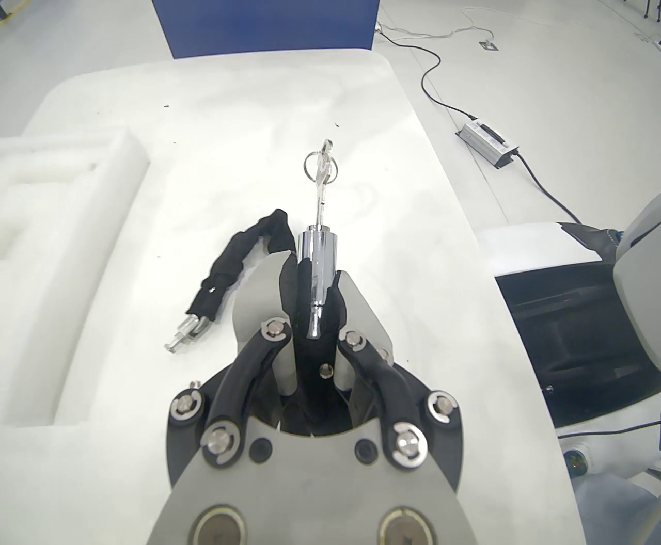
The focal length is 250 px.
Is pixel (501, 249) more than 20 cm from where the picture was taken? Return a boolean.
True
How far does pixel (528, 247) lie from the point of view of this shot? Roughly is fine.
57 cm.
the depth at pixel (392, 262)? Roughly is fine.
25 cm.
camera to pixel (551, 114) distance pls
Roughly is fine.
140 cm.
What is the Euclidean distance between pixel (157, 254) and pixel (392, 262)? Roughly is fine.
24 cm.
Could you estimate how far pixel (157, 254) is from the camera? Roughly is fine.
25 cm.
